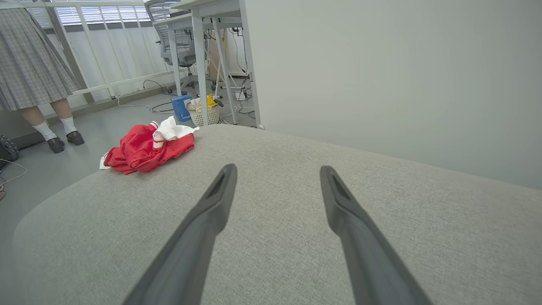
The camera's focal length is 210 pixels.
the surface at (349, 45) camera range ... 21.1 in
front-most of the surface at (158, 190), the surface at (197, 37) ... the surface at (158, 190)
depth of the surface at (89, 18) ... 85.1 in
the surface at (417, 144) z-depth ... 21.2 in
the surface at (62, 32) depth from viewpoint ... 79.9 in
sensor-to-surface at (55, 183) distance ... 44.8 in
